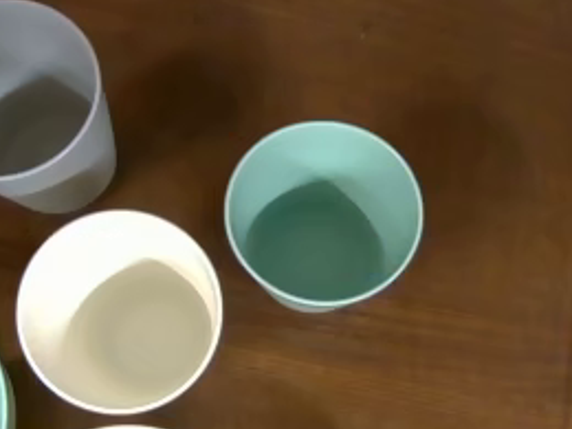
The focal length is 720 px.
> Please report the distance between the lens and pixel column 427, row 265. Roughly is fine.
roughly 37 centimeters
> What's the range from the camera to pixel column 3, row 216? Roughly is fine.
roughly 37 centimeters
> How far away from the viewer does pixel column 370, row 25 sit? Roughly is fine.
roughly 41 centimeters
